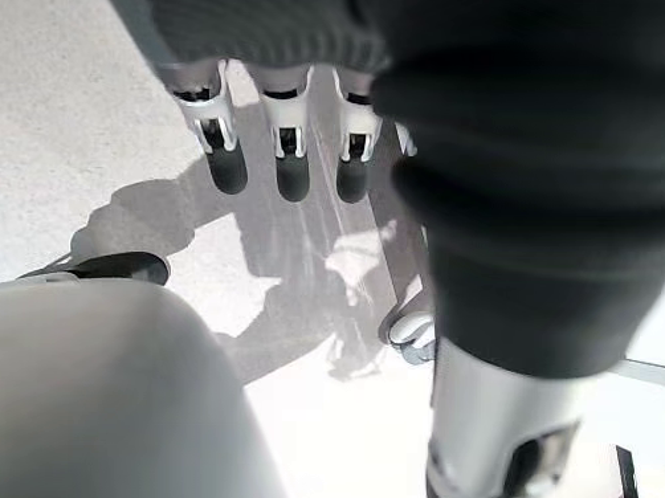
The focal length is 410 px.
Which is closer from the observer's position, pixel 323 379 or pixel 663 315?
pixel 663 315

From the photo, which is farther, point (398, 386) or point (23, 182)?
point (398, 386)

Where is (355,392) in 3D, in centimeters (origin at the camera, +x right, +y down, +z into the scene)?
(4.1, 25.6, 69.3)

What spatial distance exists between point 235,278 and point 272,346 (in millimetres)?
125

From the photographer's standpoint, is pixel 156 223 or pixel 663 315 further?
pixel 156 223

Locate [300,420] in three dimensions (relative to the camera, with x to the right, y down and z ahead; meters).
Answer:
(-0.055, 0.288, 0.645)

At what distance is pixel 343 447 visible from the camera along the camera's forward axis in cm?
67.4

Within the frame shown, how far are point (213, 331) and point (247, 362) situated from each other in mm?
72

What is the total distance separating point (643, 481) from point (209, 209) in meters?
1.300

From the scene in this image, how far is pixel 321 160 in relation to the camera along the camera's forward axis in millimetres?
699

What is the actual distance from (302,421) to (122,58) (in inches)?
23.38

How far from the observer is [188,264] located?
0.596 m

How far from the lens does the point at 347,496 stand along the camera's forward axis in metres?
0.669

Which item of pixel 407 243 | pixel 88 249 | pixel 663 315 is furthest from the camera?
pixel 407 243

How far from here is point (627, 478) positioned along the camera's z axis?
1.021 meters

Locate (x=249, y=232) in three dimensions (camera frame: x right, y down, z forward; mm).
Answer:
(-132, -26, 638)

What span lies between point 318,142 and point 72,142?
1.165 ft

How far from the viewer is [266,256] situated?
0.647 metres

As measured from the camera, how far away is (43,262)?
1.691 feet

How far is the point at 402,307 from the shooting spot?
0.751 m

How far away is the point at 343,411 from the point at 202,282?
330mm

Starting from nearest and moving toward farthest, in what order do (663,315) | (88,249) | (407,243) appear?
(663,315), (88,249), (407,243)

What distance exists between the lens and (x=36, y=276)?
0.505 m
